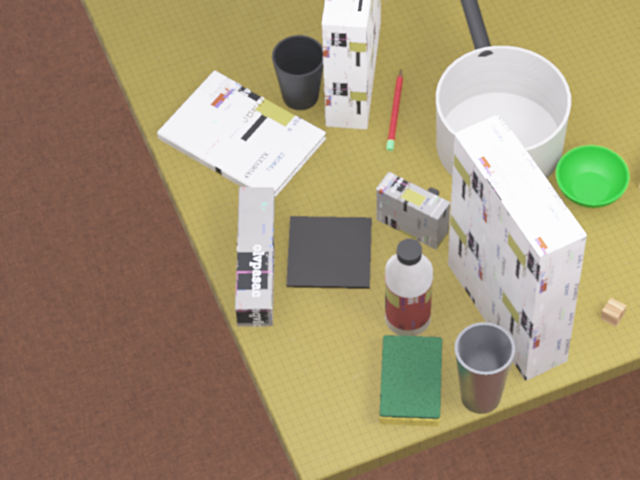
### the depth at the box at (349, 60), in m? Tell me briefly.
Approximately 2.55 m.

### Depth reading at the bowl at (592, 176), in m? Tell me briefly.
It's 2.61 m away.

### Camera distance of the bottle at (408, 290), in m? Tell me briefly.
It's about 2.40 m away.

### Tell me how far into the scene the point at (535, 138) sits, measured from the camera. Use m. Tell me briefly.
Looks like 2.65 m.

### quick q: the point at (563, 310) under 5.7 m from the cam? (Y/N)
Y.

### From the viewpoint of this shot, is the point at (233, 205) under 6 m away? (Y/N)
Y.

